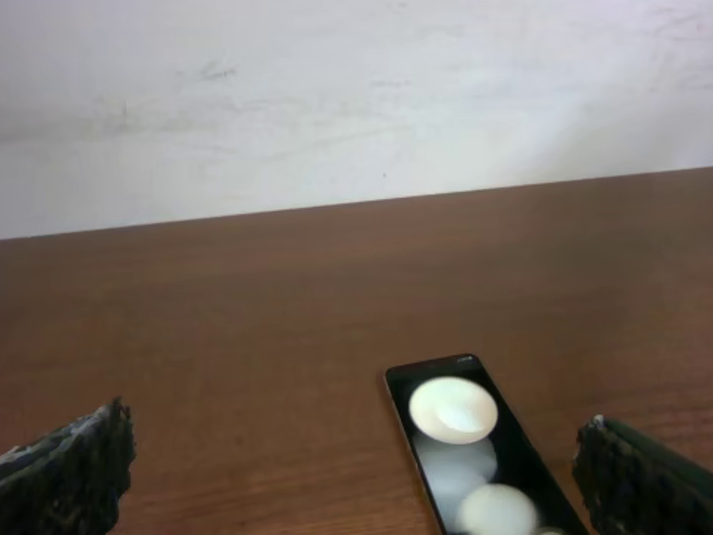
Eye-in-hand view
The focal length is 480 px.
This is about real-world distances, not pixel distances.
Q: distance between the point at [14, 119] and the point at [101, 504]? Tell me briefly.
Around 58.7 cm, point to point.
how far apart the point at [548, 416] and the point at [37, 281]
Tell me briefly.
Just about 49.6 cm.
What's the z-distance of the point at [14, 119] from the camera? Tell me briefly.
The point at [14, 119] sits about 52.8 cm away.
